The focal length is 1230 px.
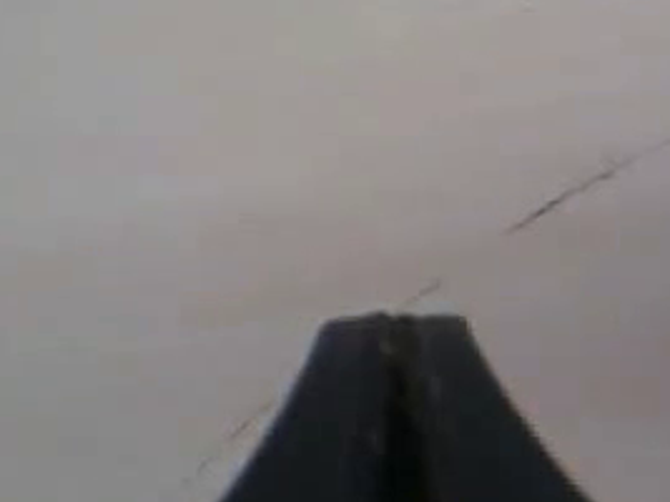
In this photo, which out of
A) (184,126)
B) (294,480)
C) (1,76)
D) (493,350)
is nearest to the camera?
(294,480)

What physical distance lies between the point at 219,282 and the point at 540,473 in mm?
303

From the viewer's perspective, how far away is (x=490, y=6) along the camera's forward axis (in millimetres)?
460

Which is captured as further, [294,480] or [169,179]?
[169,179]

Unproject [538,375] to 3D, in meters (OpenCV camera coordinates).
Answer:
(0.054, 0.033, 0.334)

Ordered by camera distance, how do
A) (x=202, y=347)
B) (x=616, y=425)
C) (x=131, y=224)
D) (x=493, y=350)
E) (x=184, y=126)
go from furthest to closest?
(x=184, y=126) > (x=131, y=224) > (x=202, y=347) > (x=493, y=350) > (x=616, y=425)

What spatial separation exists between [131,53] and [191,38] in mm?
25

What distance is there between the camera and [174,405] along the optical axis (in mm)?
357

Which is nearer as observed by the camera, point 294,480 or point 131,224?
point 294,480

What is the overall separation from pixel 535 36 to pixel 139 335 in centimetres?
17.7

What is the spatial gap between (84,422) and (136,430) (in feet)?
0.055

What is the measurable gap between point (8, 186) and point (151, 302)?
94 millimetres

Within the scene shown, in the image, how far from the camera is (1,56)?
1.694 feet

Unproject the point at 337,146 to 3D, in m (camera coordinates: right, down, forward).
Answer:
(0.001, -0.035, 0.422)

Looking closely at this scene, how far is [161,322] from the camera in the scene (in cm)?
38.1

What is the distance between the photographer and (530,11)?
45.1 centimetres

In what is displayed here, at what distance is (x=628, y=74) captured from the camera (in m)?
0.413

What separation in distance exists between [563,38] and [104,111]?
0.572 ft

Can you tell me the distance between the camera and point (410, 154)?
0.410m

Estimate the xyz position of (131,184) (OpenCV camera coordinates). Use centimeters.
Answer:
(-7.1, -2.3, 43.4)

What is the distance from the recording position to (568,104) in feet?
1.344

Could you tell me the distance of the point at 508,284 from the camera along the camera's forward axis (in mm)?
359

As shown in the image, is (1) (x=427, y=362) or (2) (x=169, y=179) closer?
(1) (x=427, y=362)
